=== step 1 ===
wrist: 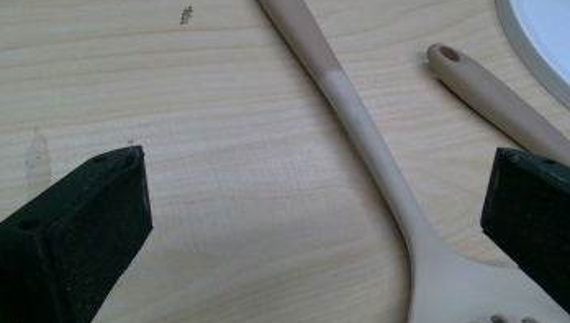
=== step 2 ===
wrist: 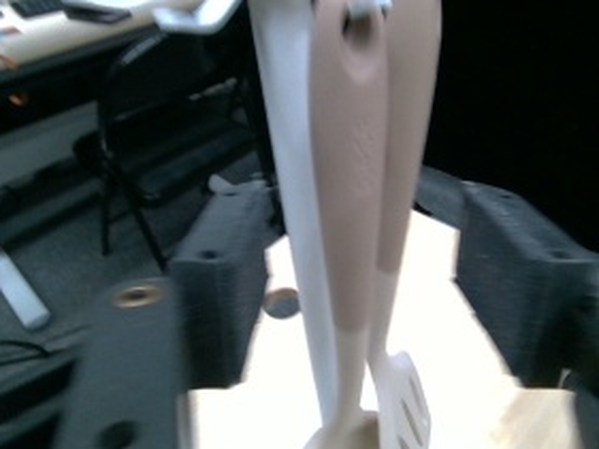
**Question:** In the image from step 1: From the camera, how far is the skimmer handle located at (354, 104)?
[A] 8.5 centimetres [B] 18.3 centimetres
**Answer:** B

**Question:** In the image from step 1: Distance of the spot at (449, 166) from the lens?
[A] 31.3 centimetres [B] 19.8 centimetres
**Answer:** B

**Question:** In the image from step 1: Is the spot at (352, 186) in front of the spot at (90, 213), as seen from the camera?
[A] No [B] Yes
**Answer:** A

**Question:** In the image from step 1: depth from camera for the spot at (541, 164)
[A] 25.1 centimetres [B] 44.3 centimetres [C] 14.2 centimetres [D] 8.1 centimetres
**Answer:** D

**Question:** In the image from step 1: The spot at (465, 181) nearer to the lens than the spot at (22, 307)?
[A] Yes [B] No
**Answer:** B

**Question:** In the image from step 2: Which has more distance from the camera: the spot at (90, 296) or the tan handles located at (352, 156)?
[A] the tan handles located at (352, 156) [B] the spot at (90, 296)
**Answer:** B

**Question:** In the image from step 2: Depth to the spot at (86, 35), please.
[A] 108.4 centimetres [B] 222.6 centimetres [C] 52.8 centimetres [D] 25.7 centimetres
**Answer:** A

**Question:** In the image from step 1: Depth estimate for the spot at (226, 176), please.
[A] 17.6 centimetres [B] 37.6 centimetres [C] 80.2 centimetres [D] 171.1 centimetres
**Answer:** A

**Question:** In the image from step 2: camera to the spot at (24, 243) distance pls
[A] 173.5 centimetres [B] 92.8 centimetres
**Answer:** A

